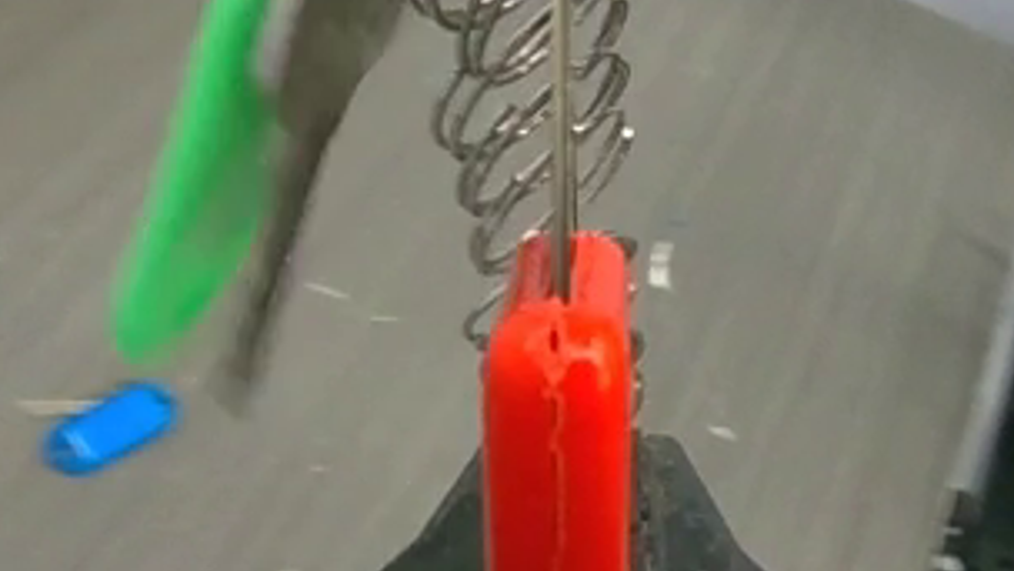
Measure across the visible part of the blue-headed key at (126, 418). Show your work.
True span ≈ 4.9 cm
Opposite edges: (44, 461), (172, 396)
Span in the image = √((172 - 44)² + (461 - 396)²) = 144 px
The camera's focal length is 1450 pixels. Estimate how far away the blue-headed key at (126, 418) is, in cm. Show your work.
Distance = focal length × true span / span in the image = 1450 × 4.9 / 144 = 49.3 cm
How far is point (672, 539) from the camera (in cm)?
10.8
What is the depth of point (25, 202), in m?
0.577
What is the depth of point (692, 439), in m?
0.580
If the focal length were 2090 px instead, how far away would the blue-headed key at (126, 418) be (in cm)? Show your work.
Distance = focal length × true span / span in the image = 2090 × 4.9 / 144 = 71.1 cm
